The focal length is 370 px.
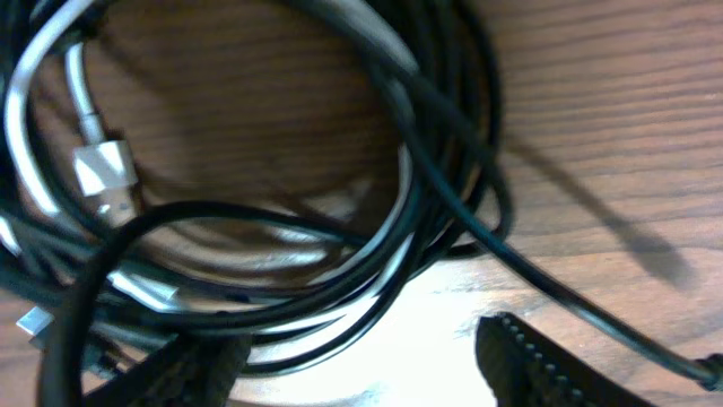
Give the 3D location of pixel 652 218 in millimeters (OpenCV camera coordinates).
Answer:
(97, 5, 122)

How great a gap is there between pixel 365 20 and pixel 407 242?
0.192 feet

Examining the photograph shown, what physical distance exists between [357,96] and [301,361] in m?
0.090

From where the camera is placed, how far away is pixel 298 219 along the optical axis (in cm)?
11.7

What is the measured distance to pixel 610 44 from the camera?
0.346ft

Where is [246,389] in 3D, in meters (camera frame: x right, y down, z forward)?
(-0.044, 0.070, 0.138)

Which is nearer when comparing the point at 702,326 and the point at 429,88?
the point at 429,88

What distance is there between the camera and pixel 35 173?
9.9 centimetres

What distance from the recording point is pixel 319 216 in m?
0.119

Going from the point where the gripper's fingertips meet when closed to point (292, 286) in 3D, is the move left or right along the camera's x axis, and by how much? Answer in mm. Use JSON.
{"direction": "left", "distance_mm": 24}

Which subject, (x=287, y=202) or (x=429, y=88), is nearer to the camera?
(x=429, y=88)

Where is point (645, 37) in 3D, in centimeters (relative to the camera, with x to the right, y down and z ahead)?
(8.2, -4.8, 10.5)

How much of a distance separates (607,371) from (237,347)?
0.136 metres

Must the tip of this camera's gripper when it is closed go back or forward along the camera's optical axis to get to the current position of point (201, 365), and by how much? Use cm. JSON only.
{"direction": "back", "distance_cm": 1.7}

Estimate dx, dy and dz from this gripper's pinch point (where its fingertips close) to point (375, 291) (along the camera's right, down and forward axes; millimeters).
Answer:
(4, -8, 12)

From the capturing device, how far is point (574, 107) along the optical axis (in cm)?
11.1

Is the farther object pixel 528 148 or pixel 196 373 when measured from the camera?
pixel 528 148

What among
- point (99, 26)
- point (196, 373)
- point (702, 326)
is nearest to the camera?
point (196, 373)

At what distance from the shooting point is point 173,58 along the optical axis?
10.4 centimetres

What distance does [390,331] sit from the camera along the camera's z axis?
0.132 meters

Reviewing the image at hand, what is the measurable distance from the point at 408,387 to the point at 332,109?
10.6cm

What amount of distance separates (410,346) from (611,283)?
75mm

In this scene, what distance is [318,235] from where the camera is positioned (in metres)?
0.118

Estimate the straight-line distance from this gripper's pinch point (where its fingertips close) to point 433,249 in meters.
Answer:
0.032

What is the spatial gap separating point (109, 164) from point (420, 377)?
0.128 metres

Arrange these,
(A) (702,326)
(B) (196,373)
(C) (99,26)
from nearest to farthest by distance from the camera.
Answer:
(B) (196,373) < (C) (99,26) < (A) (702,326)

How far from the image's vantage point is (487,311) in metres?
0.131
